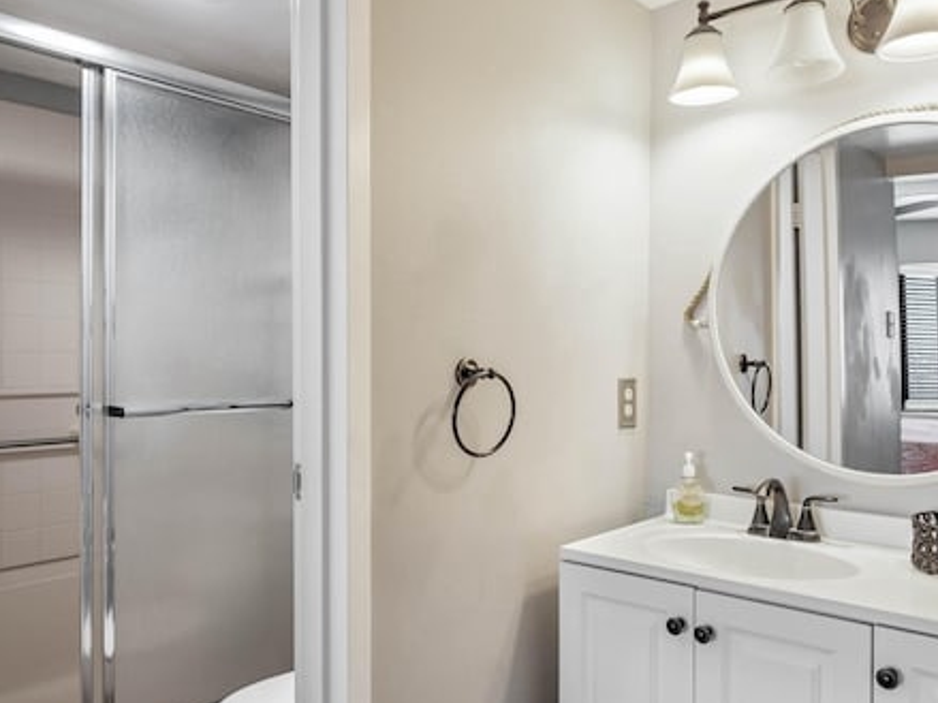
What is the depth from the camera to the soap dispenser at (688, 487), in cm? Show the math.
Edges: (690, 450), (690, 523)
Real size across the view ≈ 18.6 cm
Size in the image = 523 − 450 = 73 px
Focal length ≈ 770 px
Distance = focal length × real size / size in the image = 770 × 18.6 / 73 = 196.2 cm
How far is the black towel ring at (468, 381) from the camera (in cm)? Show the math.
Edges: (475, 360), (476, 459)
Real size across the view ≈ 20.3 cm
Size in the image = √((476 − 475)² + (459 − 360)²) = 99 px
Distance = focal length × real size / size in the image = 770 × 20.3 / 99 = 157.9 cm
